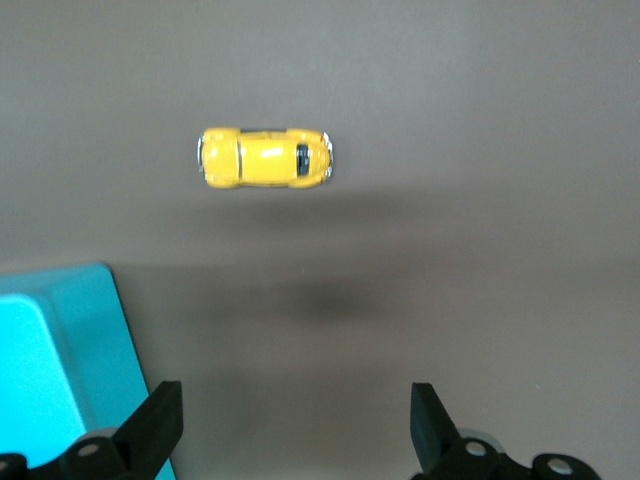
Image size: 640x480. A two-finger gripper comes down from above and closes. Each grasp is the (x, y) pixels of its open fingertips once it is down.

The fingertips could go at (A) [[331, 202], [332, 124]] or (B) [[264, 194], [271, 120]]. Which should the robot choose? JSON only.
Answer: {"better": "B", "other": "slips"}

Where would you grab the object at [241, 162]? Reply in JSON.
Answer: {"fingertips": [[264, 120], [264, 194]]}

